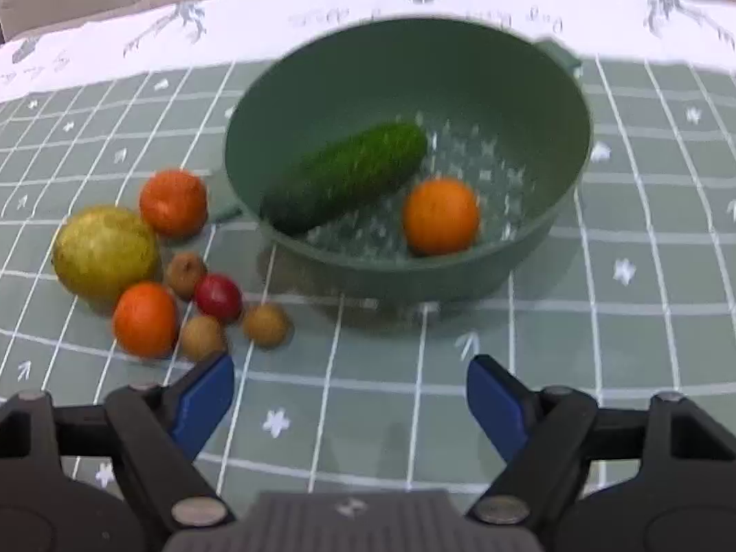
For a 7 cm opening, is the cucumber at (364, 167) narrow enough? yes
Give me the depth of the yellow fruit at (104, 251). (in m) 0.275 m
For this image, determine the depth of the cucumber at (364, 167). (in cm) 26.7 cm
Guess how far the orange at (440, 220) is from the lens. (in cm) 27.5 cm
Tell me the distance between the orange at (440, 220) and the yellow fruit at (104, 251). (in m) 0.192 m
